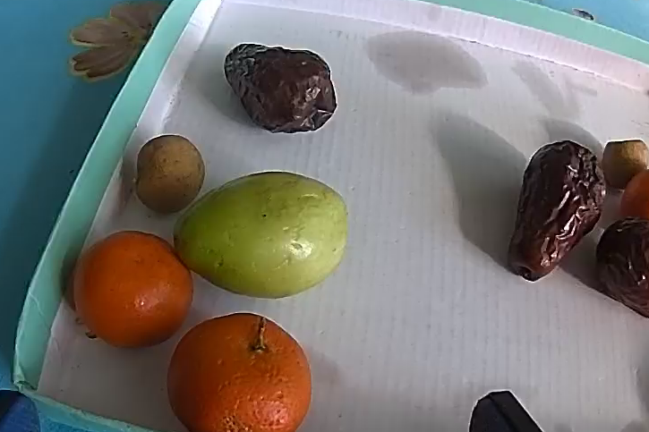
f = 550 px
Edge to edge, the large green fruit near [265, 236] spans 0.051 m.
Of the tray and the small orange near [241, 381], the one in front from the camera's view is the small orange.
